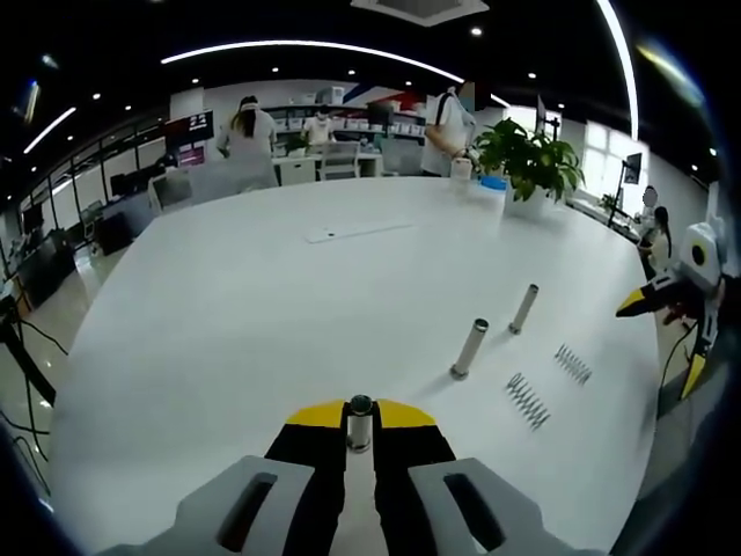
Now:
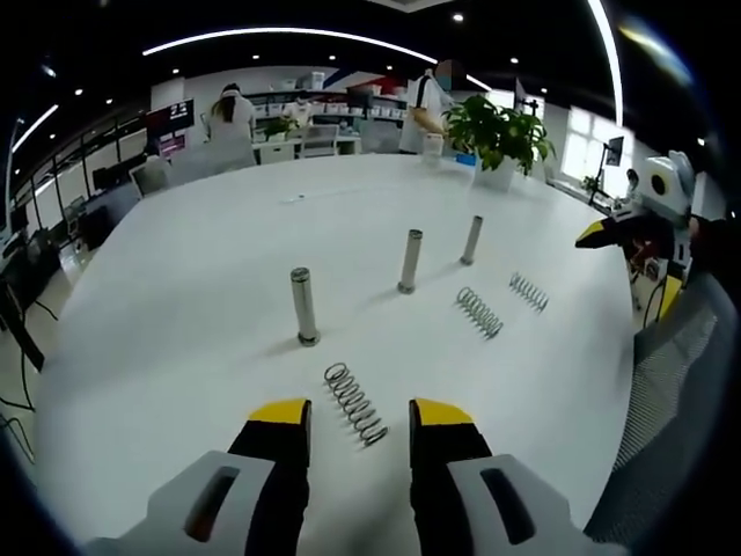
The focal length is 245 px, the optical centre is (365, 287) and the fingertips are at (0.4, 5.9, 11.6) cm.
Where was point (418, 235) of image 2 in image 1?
[481, 326]
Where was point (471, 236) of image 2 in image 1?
[523, 306]
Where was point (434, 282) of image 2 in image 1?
[485, 358]
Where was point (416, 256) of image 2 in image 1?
[476, 346]
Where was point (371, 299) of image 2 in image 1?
[424, 388]
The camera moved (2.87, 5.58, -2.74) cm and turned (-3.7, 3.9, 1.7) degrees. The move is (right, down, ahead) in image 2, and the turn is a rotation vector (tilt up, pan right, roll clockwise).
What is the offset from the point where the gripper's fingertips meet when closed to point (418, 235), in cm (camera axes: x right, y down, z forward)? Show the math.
Same point in image 1: (481, 326)
Lens distortion: small
Corrected for the turn = (481, 326) rotated by (3.7, -3.9, -1.7) degrees = (461, 306)
Shift in y = 306 − 235 = 71 px
Pixels from centre = 306 − 287 = 19 px
Depth = (focal length × move down − pixels from centre × move ahead) / shift = (245 × 5.58 − 19 × (-2.74)) / 71 = (1367.1 − (-52.06)) / 71 = 1419.16 / 71 = 20.0 cm
Right of the camera ≈ 4.5 cm
Down from the camera ≈ -4.4 cm
From the fingertips = (right, down, depth) − fingertips = (4.5, -4.4, 20.0) − (0.4, 5.9, 11.6) = (4.1, -10.3, 8.4) cm
Between the fingers? no
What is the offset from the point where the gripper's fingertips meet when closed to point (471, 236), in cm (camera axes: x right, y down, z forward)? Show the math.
Same point in image 1: (523, 306)
Lens distortion: too large to triangulate
Depth ≈ 25.4 cm
Right of the camera ≈ 12.0 cm
Down from the camera ≈ -5.7 cm
From the fingertips = (right, down, depth) − fingertips = (12.0, -5.7, 25.4) − (0.4, 5.9, 11.6) = (11.6, -11.6, 13.8) cm
Between the fingers? no
